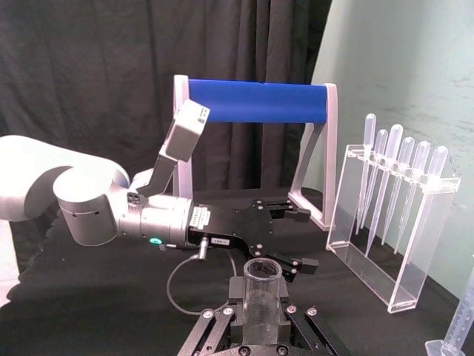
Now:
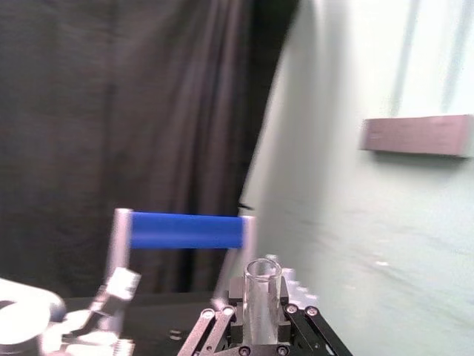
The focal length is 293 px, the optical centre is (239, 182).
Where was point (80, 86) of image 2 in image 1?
out of view
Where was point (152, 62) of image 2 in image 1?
out of view
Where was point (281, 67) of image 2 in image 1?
out of view
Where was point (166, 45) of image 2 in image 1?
out of view
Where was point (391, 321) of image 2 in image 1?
out of view
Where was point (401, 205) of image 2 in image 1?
out of view
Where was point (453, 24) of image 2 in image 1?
out of view
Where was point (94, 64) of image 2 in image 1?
out of view
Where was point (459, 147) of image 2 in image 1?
out of view
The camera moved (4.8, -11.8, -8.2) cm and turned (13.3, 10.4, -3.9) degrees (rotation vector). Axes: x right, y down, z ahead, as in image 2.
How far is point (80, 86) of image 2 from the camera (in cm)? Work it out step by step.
Match in image 1: out of view, so can't triangulate
Depth by eye ≈ 108.0 cm
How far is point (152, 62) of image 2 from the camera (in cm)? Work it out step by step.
Match in image 1: out of view, so can't triangulate
Depth by eye ≈ 111.6 cm
